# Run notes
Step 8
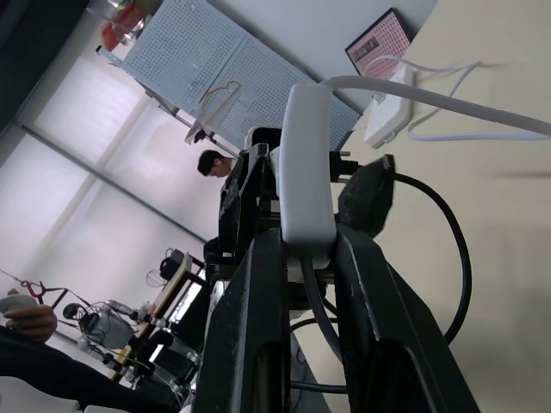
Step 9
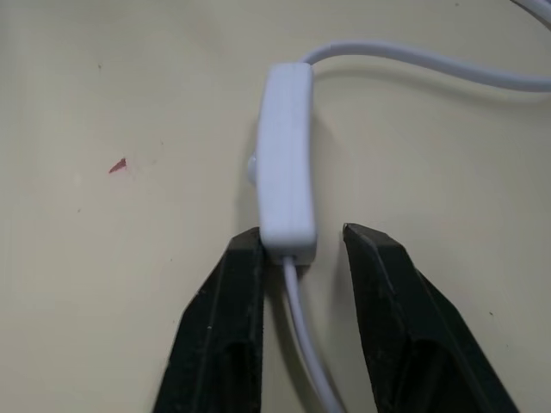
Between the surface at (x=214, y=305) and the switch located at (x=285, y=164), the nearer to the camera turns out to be the surface at (x=214, y=305).
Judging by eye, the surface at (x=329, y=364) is 89 mm from the camera.
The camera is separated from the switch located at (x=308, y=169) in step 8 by 93 mm.
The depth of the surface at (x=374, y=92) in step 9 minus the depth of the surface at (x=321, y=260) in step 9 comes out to 24 mm.
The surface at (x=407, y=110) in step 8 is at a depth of 521 mm.
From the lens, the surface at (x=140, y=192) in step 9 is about 116 mm away.
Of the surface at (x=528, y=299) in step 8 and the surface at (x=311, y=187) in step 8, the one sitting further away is the surface at (x=528, y=299) in step 8.
